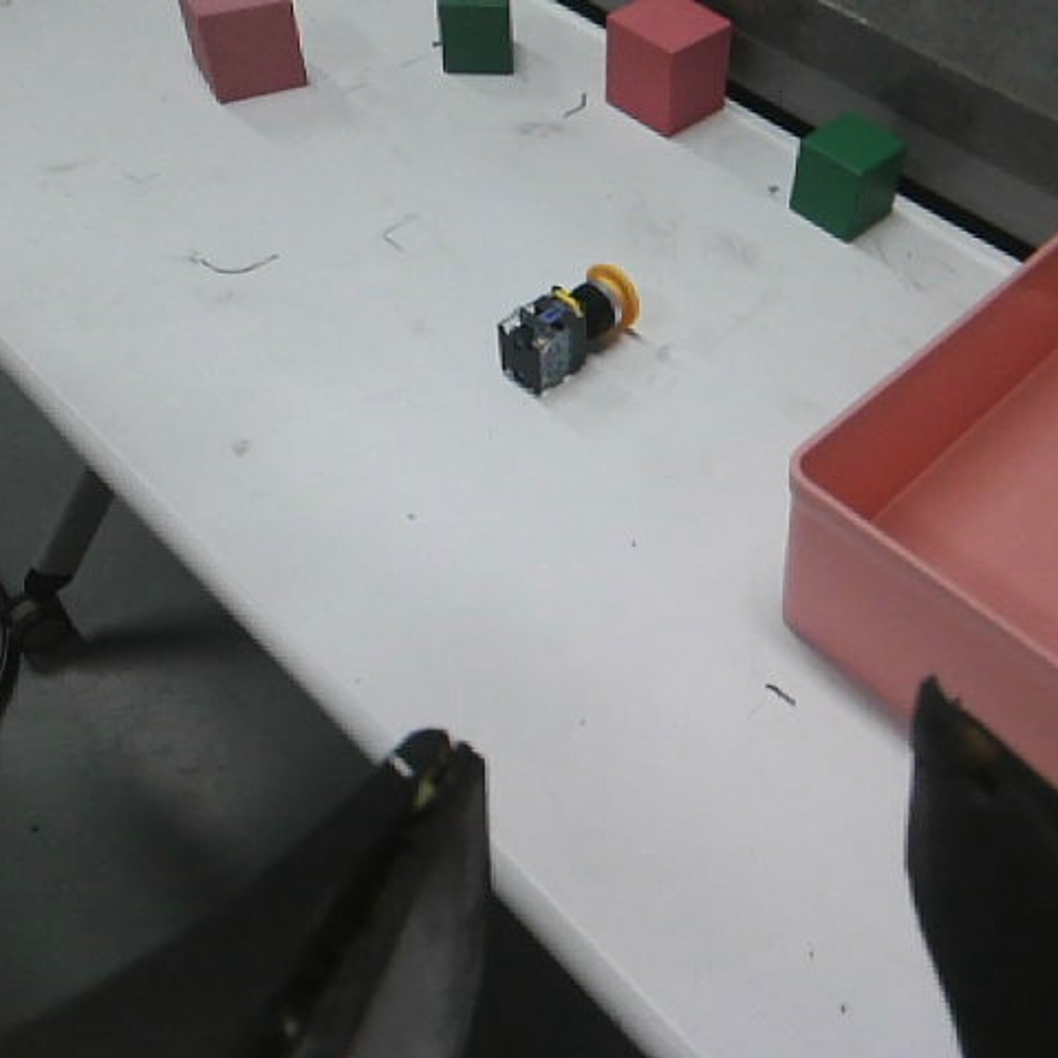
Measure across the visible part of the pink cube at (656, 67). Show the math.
Physical size ≈ 8.1 cm
Edge pixels: (607, 67), (728, 67)
Apparent size = 728 - 607 = 121 px
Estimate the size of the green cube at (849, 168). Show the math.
Physical size ≈ 6.7 cm
Edge pixels: (821, 225), (872, 123)
Apparent size = sqrt((872 - 821)^2 + (225 - 123)^2) = 114 px
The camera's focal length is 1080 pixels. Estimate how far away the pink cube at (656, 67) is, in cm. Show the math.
Depth = focal length * physical size / apparent size = 1080 * 8.1 / 121 = 72.3 cm
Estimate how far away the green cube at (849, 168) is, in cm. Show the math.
Depth = focal length * physical size / apparent size = 1080 * 6.7 / 114 = 63.5 cm
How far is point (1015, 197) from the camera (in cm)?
65.6
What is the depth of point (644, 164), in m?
0.713
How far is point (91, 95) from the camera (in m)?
0.710
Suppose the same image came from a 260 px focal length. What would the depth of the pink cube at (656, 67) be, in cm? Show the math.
Depth = focal length * physical size / apparent size = 260 * 8.1 / 121 = 17.4 cm
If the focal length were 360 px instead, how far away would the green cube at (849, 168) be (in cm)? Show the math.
Depth = focal length * physical size / apparent size = 360 * 6.7 / 114 = 21.2 cm
